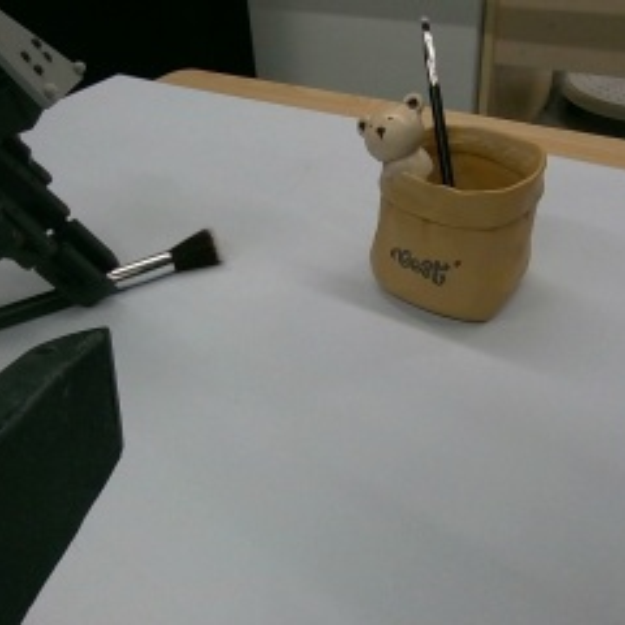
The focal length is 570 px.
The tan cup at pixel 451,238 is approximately 7.2 cm in width.
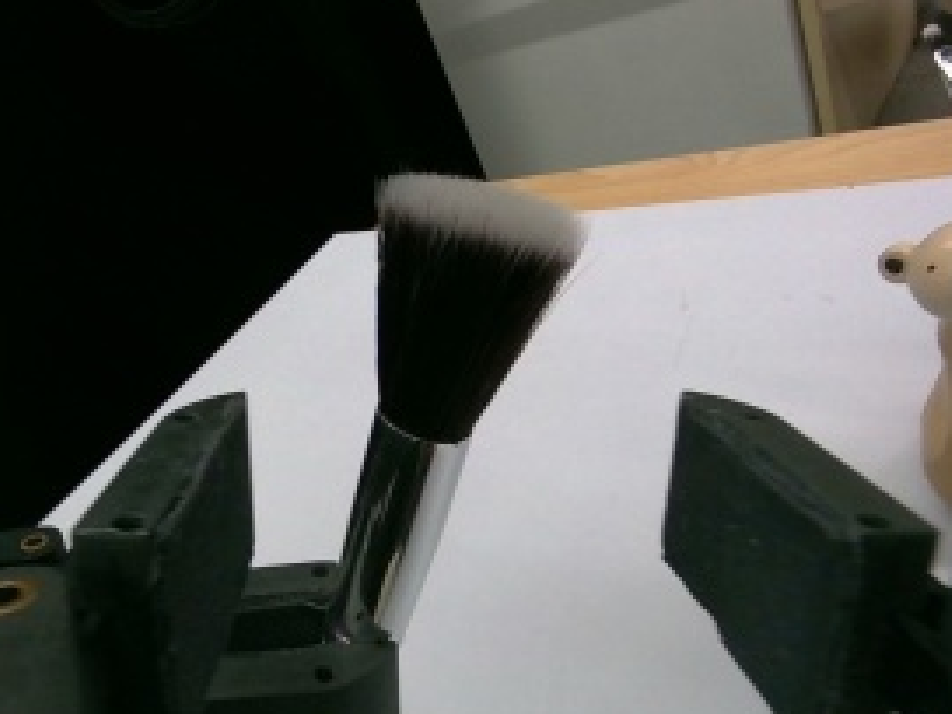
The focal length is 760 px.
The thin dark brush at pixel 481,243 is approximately 2.0 cm in width.
